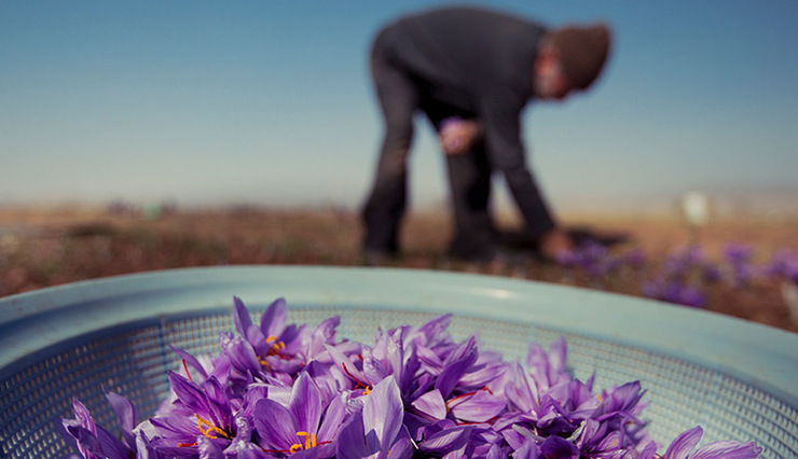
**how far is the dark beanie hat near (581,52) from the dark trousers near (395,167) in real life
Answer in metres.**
0.87

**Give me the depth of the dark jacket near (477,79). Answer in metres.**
2.62

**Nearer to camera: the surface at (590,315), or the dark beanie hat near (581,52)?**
surface at (590,315)

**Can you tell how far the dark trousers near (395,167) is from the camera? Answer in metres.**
2.67

